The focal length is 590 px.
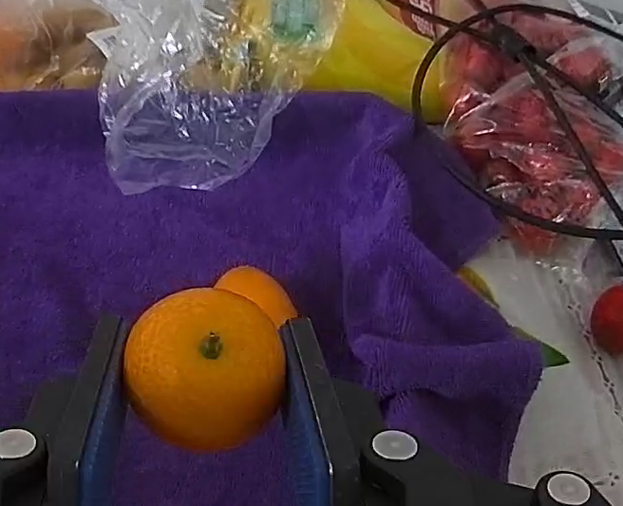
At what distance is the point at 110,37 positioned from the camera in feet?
0.889

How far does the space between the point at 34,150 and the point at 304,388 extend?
22.5 centimetres

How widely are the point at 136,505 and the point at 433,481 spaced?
0.412 ft

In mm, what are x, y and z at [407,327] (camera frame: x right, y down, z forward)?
(30, 23, 180)

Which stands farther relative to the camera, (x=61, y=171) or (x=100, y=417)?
(x=61, y=171)

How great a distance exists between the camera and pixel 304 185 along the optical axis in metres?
0.252

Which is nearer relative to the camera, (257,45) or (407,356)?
(407,356)

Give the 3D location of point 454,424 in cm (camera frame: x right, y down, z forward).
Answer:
(4.3, 5.1, 16.5)

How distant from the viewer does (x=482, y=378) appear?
0.161 m

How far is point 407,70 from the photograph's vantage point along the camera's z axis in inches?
10.44

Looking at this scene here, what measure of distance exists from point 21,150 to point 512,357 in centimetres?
24.0

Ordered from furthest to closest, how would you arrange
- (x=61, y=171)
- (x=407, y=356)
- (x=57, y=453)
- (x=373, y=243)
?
(x=61, y=171), (x=373, y=243), (x=407, y=356), (x=57, y=453)

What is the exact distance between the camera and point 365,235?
0.211 metres

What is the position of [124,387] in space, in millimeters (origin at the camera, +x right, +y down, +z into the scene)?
(-33, 25, 100)

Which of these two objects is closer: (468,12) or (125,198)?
(125,198)

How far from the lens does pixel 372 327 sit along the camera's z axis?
0.191 m

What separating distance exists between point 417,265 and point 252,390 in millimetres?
102

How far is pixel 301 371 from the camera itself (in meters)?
0.102

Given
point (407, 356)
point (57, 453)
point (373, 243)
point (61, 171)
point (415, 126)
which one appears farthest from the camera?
point (61, 171)

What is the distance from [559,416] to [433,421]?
0.223 ft

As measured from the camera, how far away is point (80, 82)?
26.0cm

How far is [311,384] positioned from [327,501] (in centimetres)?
2.5

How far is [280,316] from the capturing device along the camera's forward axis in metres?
0.185
